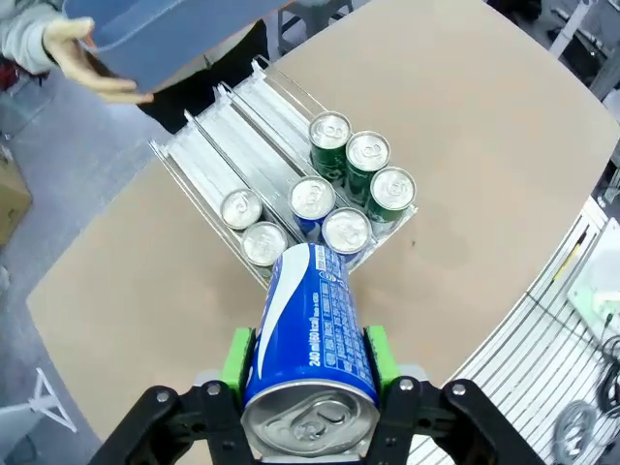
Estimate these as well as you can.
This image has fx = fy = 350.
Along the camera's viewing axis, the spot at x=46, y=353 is 135.8 cm out.
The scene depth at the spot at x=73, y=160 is 161.4 cm.
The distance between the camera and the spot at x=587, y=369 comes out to 55.5 cm.
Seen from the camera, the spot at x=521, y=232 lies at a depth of 49.9 cm.
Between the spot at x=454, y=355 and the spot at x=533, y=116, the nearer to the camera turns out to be the spot at x=454, y=355.
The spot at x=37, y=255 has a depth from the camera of 149.0 cm.
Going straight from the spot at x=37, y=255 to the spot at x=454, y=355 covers 200.5 cm.
